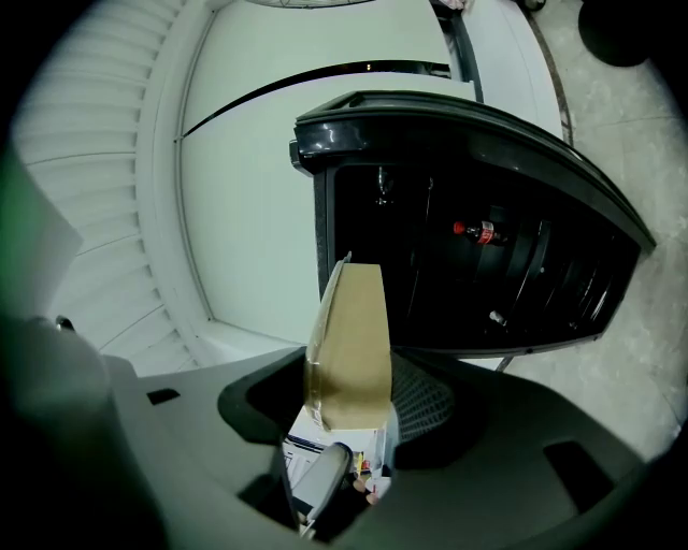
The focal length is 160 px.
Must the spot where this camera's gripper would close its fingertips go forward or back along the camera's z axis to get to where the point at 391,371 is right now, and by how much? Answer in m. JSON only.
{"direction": "back", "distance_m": 0.019}

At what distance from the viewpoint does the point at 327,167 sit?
0.21 meters

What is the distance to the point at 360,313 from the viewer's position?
111mm

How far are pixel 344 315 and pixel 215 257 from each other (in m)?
1.42

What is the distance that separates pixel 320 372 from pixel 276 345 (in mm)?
1349

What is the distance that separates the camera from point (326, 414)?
0.08m

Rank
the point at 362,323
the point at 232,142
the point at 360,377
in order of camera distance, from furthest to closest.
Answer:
the point at 232,142, the point at 362,323, the point at 360,377

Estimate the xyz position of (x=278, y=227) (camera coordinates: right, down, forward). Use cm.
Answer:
(-38.5, -25.3, 85.2)

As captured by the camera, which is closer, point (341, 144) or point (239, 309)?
point (341, 144)

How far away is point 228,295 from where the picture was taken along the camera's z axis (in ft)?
3.89

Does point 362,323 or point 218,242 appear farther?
point 218,242

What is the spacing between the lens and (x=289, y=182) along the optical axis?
748 millimetres

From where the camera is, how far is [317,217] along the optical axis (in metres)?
0.24

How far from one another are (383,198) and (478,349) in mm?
366

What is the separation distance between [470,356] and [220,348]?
182.4 cm

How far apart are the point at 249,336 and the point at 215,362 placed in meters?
0.84

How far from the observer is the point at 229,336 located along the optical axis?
123.8 centimetres

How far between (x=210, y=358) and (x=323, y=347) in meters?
2.27

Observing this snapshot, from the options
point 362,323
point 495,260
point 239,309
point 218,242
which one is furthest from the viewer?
point 239,309

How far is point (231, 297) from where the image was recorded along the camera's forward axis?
3.865 ft

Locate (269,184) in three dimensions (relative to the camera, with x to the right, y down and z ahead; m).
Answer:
(-0.427, -0.482, 0.771)

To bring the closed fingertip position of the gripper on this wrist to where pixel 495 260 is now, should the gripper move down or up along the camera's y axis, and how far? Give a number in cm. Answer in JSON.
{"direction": "up", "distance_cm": 9.3}

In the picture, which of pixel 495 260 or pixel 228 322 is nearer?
pixel 495 260

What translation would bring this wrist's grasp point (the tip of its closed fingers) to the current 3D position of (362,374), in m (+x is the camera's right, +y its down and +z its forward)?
(0.016, 0.006, -0.022)

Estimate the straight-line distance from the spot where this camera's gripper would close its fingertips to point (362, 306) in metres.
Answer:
0.03

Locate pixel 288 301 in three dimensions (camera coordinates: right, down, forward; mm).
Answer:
(-393, 195, 1038)

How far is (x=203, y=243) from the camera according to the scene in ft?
3.45
